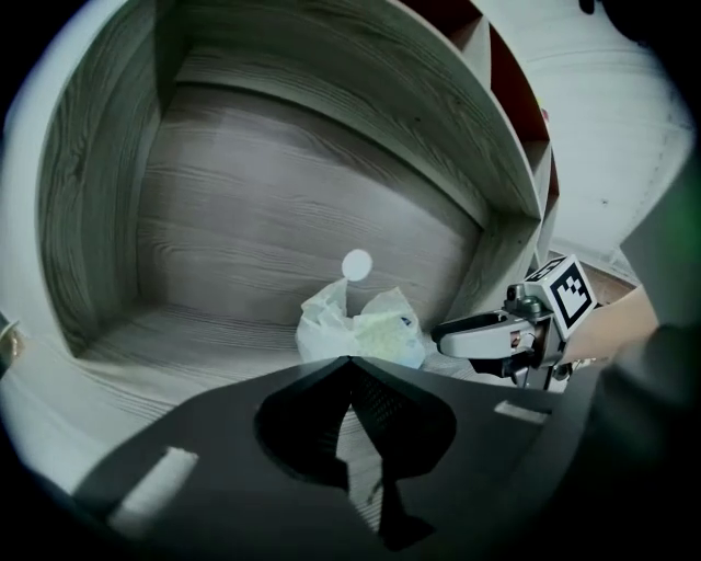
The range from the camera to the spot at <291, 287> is 22 centimeters.
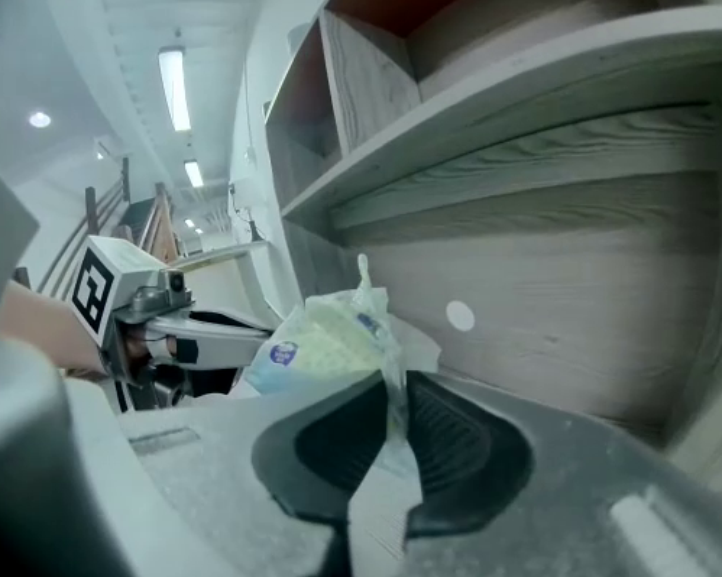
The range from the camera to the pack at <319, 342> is 15 centimeters.
